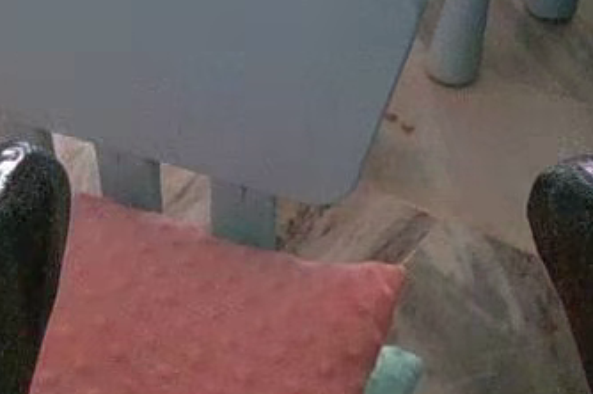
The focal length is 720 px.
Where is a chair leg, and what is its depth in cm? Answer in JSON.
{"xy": [455, 47], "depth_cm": 115.3}
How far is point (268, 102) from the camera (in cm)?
41.8
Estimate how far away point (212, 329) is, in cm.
41.5
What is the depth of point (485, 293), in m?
0.942
